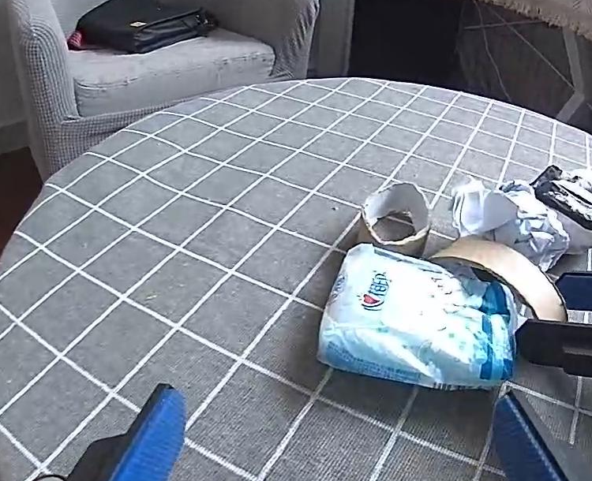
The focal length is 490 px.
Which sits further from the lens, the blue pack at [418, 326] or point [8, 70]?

Point [8, 70] is the more distant one.

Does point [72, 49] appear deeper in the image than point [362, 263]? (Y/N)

Y.

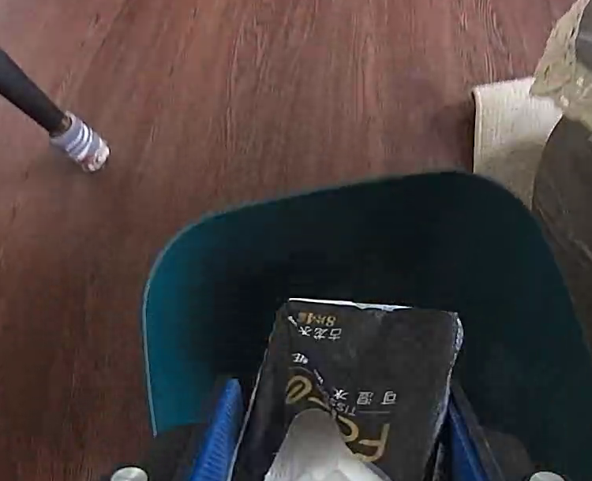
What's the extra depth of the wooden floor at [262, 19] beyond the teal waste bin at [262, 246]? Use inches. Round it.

17 inches behind.

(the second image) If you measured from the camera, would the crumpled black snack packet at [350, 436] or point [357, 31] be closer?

Going with the crumpled black snack packet at [350, 436].

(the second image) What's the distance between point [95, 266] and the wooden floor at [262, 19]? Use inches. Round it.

Roughly 18 inches in a straight line.

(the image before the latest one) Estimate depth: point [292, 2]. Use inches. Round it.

Depth: 41 inches.

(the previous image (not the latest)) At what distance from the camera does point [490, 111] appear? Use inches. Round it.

16 inches.

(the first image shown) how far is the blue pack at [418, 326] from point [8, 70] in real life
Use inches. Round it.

About 63 inches apart.

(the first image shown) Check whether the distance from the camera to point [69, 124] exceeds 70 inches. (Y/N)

N.

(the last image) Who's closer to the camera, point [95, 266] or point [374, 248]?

Point [374, 248] is closer.

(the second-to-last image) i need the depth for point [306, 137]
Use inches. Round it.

I'd say 13 inches.

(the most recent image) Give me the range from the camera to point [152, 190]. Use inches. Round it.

Depth: 23 inches.

